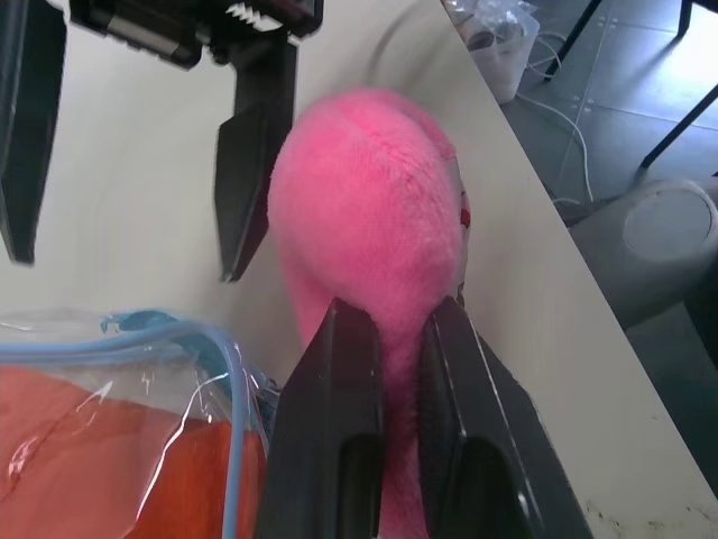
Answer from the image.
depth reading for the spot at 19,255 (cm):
10.9
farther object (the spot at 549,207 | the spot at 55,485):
spot at 549,207
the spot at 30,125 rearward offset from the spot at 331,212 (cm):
3.1
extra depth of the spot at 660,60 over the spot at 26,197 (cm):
113.3
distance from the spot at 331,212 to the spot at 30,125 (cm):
8.6
